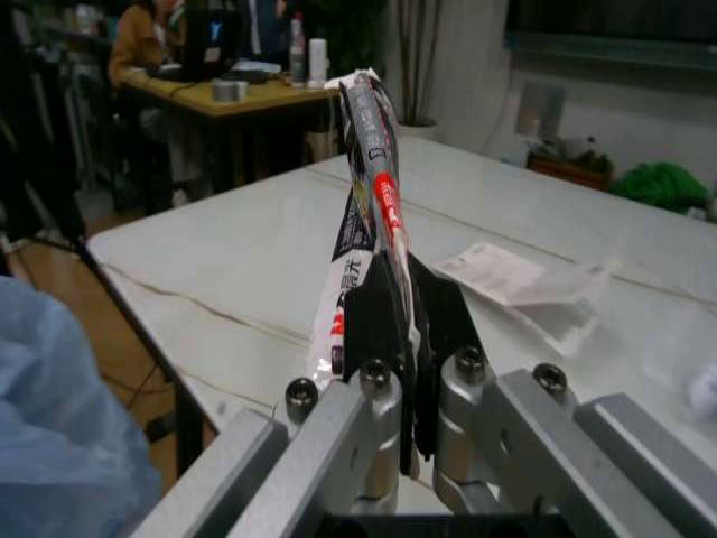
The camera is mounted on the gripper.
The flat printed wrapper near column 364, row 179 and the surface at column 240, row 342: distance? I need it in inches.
approx. 10.6 inches
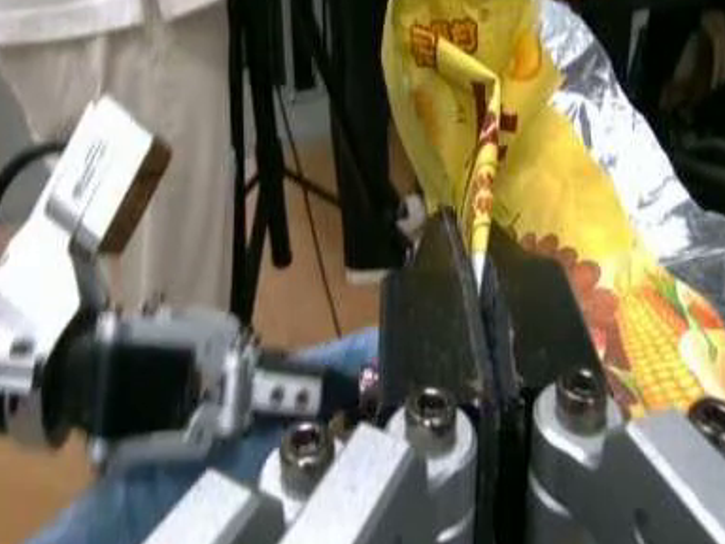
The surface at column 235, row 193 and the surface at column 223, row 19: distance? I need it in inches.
approx. 6.8 inches
